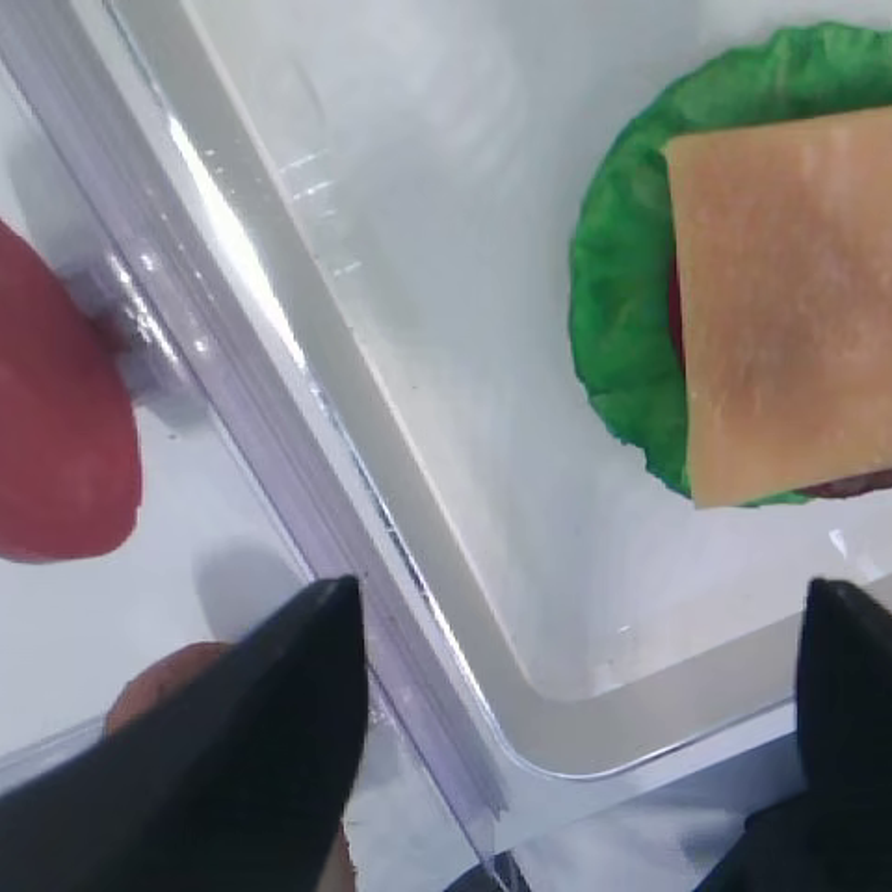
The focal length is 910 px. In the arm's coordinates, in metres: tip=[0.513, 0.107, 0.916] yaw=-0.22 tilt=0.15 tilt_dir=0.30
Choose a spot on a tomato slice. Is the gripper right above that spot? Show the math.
Tomato slice: pixel (62, 463)
Where the gripper would land: (511, 366)
Offset right in the picture ≈ -0.094 m
Offset up in the picture ≈ -0.003 m
Picture right, in the arm's axes = (cos(yaw), sin(yaw)) = (cos(-0.22), sin(-0.22)) = (0.976, -0.218)
Picture up, in the arm's axes = (-sin(yaw), cos(yaw)) = (0.218, 0.976)
Move = offset right × picture right + offset up × picture up = -0.094 × (0.976, -0.218) + (-0.003) × (0.218, 0.976) = (-0.092, 0.018) m
Goal = tip + move = (0.513, 0.107) + (-0.092, 0.018) = (0.421, 0.125) m
Length of the move = √((-0.092)² + 0.018²) = 0.094 m
Lined up (within 0.02 m)? 0.094 ≥ 0.02, so no
